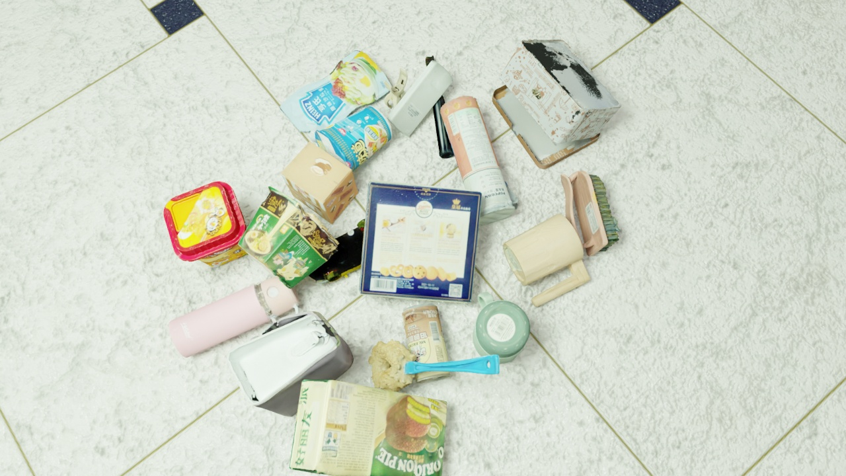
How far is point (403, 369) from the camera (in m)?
0.856
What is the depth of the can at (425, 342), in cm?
95.4
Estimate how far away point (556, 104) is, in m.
1.001
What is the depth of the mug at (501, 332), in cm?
93.7
